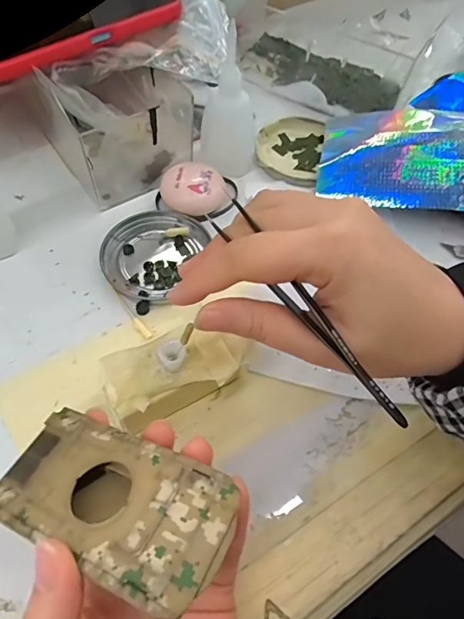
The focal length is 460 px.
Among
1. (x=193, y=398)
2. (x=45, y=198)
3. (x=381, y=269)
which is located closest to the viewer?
(x=381, y=269)

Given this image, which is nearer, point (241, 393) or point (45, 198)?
point (241, 393)

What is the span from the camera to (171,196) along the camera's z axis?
0.343 m

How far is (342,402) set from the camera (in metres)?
0.283

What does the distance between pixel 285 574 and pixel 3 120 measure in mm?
418

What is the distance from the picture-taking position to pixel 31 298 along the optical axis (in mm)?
312

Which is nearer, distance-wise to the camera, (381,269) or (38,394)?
(381,269)

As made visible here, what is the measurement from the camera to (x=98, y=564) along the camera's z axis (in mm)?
154

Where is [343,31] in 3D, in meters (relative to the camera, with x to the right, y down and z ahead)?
(0.129, -0.323, 0.529)

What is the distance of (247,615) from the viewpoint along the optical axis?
223mm

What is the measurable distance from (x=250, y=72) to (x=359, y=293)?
1.170ft

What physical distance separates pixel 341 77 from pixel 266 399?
0.342 meters

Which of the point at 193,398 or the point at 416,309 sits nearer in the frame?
the point at 416,309

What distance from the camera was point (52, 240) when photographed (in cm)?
33.7

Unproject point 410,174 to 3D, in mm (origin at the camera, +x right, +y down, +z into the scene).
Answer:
(140, -106, 358)

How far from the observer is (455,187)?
1.138 ft

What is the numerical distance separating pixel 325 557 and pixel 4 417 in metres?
0.193

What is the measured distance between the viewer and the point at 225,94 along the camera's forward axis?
0.334m

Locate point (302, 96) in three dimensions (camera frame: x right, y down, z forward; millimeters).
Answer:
(66, -201, 431)

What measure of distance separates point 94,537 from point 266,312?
0.110 metres

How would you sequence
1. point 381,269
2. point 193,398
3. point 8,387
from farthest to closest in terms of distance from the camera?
point 8,387 → point 193,398 → point 381,269

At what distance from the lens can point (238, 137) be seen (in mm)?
362

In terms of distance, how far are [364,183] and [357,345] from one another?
0.690ft
